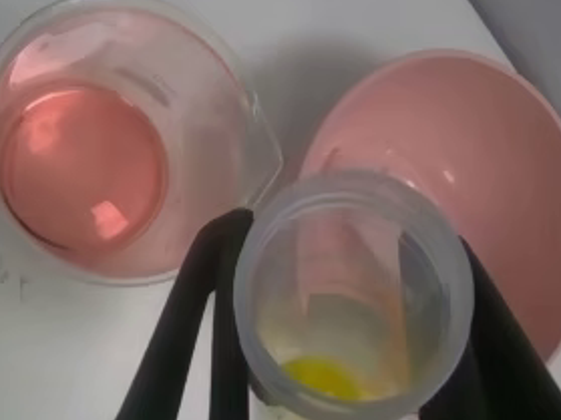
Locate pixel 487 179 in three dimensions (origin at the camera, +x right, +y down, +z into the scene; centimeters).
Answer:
(9.9, -1.4, 31.5)

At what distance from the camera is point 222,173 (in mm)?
297

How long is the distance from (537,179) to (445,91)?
0.208 feet

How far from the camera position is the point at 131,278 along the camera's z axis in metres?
0.280

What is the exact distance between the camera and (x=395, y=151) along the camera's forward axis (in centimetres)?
31.2

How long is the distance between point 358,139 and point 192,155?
76mm

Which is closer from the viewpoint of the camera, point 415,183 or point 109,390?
point 109,390

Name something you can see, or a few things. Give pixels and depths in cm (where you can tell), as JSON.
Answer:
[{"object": "pink bowl", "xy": [479, 199], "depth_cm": 32.0}, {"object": "tube", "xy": [342, 308]}]

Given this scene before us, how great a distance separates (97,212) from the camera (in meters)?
0.274

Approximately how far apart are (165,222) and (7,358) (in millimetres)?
86

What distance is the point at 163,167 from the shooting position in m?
0.286

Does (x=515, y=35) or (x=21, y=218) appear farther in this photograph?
(x=515, y=35)

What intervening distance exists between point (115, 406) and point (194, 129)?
0.413ft

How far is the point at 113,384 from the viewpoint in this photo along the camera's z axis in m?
0.275

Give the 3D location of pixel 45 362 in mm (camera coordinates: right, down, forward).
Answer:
(-98, 63, 265)

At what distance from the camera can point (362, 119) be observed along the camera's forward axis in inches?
11.54

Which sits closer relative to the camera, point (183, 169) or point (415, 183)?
point (183, 169)

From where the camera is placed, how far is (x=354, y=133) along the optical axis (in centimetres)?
30.0
